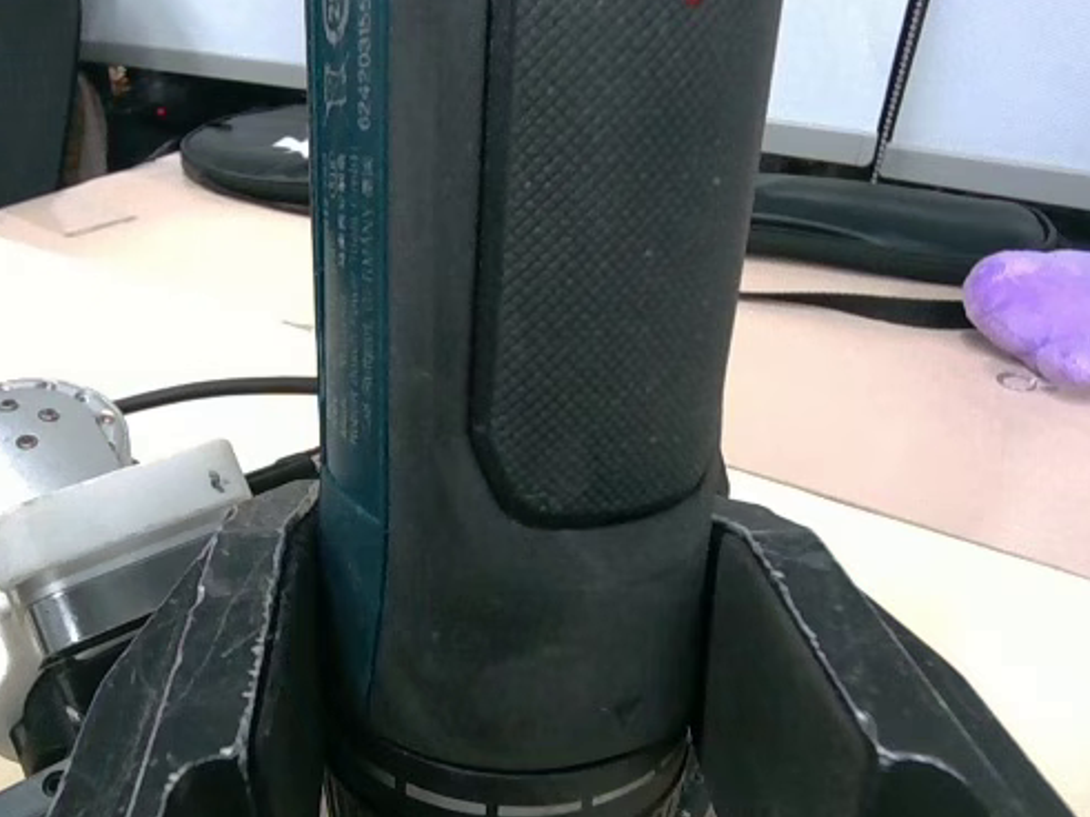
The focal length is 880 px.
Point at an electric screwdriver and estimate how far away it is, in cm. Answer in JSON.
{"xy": [545, 56], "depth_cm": 5.8}
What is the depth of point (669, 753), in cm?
8.2
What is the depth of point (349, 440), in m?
0.071
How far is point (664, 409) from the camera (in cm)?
6.8
